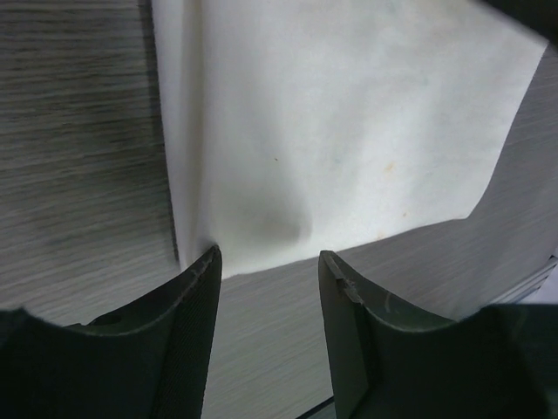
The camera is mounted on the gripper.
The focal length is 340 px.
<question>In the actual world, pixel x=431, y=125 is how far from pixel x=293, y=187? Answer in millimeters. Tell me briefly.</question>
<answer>The straight-line distance between pixel x=431, y=125 and pixel x=293, y=187 is 82 mm.</answer>
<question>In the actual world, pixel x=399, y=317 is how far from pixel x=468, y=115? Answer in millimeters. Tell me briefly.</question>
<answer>The straight-line distance between pixel x=399, y=317 and pixel x=468, y=115 is 156 mm.</answer>
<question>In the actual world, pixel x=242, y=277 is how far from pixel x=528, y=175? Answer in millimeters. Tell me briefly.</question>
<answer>The straight-line distance between pixel x=242, y=277 and pixel x=528, y=175 is 317 mm.</answer>
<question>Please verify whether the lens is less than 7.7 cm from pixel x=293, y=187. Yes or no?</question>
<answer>No.</answer>
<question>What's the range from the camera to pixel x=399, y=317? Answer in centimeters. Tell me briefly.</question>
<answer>The camera sees pixel x=399, y=317 at a depth of 7.4 cm.</answer>
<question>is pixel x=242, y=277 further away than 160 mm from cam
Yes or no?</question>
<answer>Yes.</answer>
